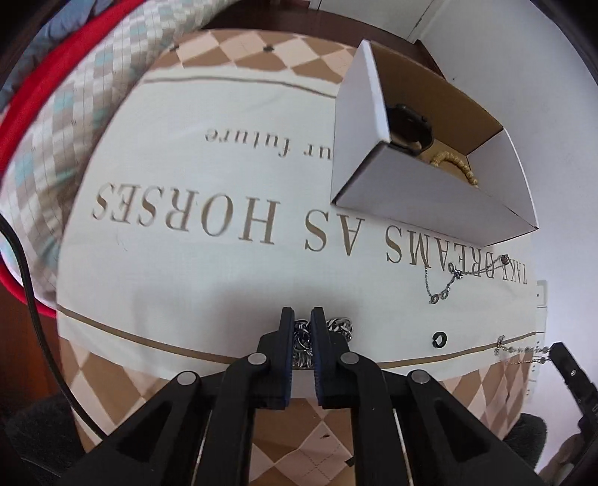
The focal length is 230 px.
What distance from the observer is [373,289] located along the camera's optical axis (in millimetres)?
147

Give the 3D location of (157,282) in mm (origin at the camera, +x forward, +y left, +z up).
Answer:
(120, 87, -18)

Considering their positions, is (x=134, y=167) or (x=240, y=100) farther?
(x=240, y=100)

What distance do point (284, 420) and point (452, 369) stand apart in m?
0.15

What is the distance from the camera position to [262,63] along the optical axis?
0.17 metres

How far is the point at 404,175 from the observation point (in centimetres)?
10.3

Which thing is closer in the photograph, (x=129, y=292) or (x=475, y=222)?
(x=129, y=292)

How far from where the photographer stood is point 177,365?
112 mm

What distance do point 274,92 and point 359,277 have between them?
17.1 centimetres

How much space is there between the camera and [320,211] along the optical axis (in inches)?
5.92

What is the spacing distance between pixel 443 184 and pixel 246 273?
123 mm

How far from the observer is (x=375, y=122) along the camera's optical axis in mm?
90

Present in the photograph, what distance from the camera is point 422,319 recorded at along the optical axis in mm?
150

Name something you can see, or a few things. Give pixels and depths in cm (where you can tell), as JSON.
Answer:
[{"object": "chunky silver chain bracelet", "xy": [338, 326]}, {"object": "white printed cloth", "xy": [224, 180], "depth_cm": 14.2}, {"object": "beaded bracelet", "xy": [454, 168]}, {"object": "white cardboard box", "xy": [422, 194], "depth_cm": 11.7}, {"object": "black watch", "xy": [409, 125], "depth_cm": 16.4}]

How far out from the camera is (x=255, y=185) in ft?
0.48

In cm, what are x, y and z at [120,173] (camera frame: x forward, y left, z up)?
(12.6, 13.6, 6.0)

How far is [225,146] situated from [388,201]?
0.12 metres

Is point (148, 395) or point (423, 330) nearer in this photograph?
point (148, 395)
